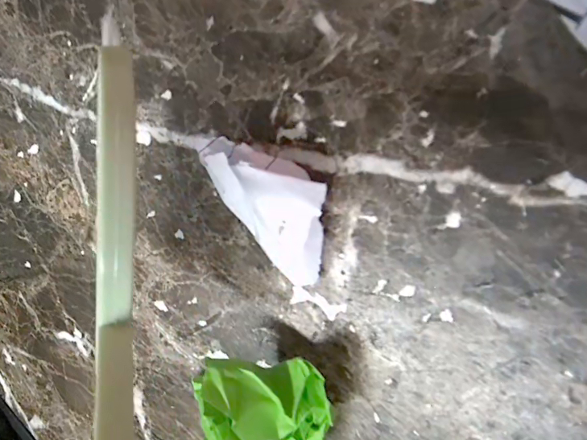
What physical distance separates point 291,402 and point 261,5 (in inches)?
4.99

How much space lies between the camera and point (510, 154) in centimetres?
17.2

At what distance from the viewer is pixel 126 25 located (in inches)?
8.64

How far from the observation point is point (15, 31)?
0.822ft

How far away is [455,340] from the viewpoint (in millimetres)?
186

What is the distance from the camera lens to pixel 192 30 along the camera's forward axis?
20.6cm

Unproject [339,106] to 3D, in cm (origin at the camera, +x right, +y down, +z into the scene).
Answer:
(1.2, -3.4, 18.9)

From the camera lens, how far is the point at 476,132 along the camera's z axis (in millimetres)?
174

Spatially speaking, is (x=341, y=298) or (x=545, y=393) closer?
(x=545, y=393)

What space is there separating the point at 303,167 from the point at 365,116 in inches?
0.99

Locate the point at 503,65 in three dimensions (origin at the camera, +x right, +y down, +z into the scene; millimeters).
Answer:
(50, -38, 169)

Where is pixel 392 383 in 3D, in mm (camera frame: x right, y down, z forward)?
(29, 50, 197)

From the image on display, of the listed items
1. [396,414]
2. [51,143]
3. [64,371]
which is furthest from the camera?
[64,371]

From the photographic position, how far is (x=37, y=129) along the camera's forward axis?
10.04 inches

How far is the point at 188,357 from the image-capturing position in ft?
0.769

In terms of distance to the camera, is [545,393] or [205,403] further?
[205,403]

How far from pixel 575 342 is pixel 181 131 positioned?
0.136m

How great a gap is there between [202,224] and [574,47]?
122 millimetres

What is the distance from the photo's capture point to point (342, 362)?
8.01 inches

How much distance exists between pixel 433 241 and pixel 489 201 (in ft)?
0.058

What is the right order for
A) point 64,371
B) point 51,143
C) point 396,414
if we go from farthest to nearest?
point 64,371
point 51,143
point 396,414

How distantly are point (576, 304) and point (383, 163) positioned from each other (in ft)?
0.191
